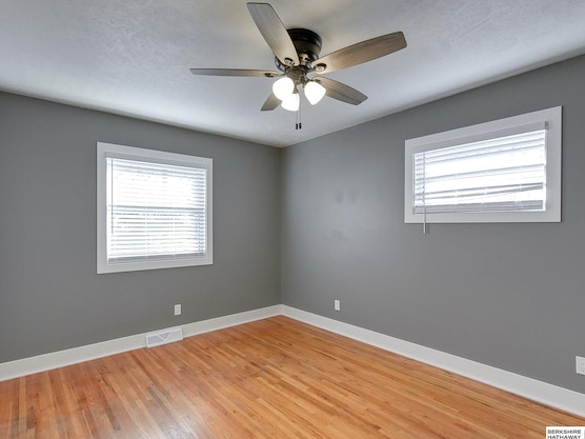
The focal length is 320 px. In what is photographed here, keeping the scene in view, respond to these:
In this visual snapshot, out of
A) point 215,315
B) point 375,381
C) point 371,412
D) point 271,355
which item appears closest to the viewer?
point 371,412

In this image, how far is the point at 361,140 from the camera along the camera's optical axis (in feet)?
12.7

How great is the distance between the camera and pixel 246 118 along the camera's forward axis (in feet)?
12.0

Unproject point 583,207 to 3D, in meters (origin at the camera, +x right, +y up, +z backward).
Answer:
(2.09, 0.08, -2.38)

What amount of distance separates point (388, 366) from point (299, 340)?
1.11 m

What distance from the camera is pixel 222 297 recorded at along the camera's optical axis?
4.35 meters

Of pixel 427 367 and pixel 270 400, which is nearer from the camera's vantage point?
pixel 270 400

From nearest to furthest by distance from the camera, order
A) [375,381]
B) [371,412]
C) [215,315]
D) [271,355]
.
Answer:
1. [371,412]
2. [375,381]
3. [271,355]
4. [215,315]

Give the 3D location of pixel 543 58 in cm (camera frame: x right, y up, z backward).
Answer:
(183, 117, -242)

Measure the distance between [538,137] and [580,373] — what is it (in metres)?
1.77

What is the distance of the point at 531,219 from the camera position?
2.60 meters

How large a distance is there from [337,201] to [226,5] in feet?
9.02

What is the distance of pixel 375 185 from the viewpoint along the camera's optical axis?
373cm

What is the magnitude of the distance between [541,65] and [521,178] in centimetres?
85

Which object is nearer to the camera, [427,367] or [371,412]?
[371,412]

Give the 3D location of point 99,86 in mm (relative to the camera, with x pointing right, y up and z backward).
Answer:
(-1677, 1150, -2788)

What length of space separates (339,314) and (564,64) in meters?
3.21

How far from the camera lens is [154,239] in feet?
12.4

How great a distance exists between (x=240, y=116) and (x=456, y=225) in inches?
97.2

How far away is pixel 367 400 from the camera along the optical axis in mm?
2534

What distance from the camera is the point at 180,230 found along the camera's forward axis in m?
4.00

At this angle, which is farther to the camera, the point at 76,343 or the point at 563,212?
the point at 76,343

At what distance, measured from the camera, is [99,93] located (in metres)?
2.92
